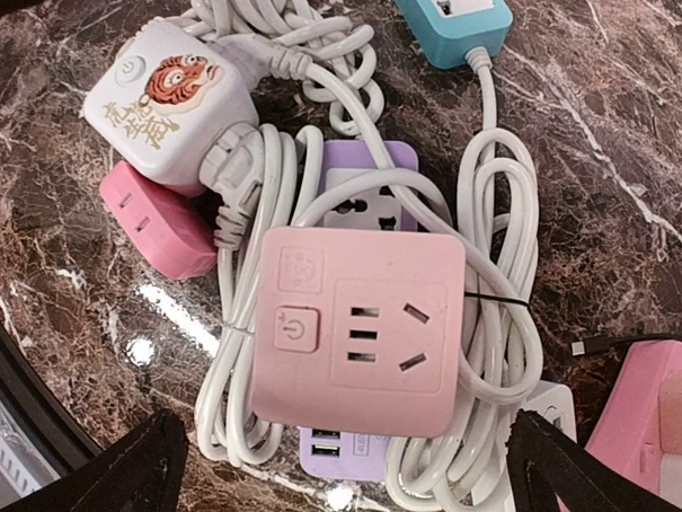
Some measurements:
Query: Which direction, right or left, must x grow across the image so that the pink block at x=623, y=441 gets a larger x than the light blue plug at x=455, y=12? Answer in JSON.
Result: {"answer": "right"}
Query: Which direction, right or left, would the pink block at x=623, y=441 need to go to end up on the other side of the light blue plug at x=455, y=12 as seen by the camera? Answer in JSON.
Result: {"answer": "left"}
